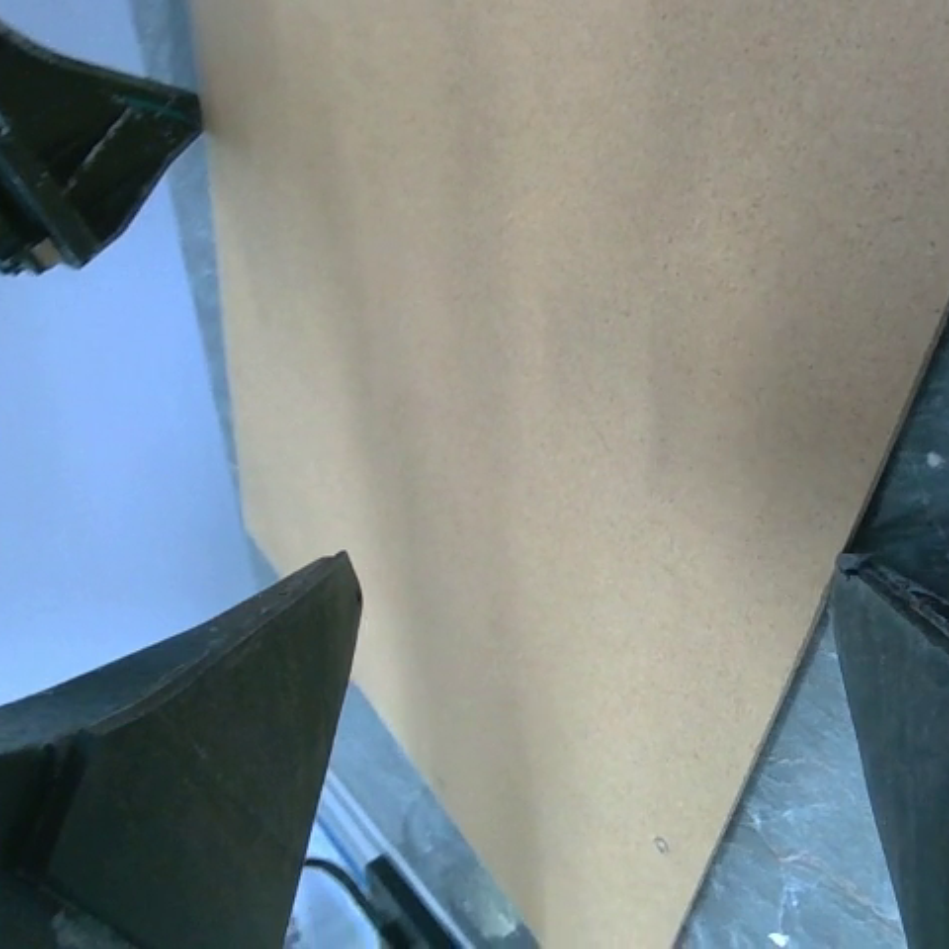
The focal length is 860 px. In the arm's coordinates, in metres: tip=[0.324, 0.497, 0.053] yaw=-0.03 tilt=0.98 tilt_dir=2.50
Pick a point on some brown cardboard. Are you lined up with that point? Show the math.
Brown cardboard: pixel (600, 218)
Spot straight below the gripper: (733, 516)
Offset right in the image ~ -0.039 m
Offset up in the image ~ 0.054 m
Image right, in the arm's axes = (cos(yaw), sin(yaw)) = (cos(-0.03), sin(-0.03)) = (1.000, -0.030)
Image up, in the arm's axes = (-sin(yaw), cos(yaw)) = (0.030, 1.000)
Move = offset right * image right + offset up * image up = -0.039 * (1.000, -0.030) + 0.054 * (0.030, 1.000) = (-0.037, 0.055) m
Target = tip + move = (0.324, 0.497) + (-0.037, 0.055) = (0.287, 0.552) m
Distance to move = sqrt((-0.037)**2 + 0.055**2) = 0.066 m
Lined up (within 0.02 m)? 0.066 >= 0.02, so no
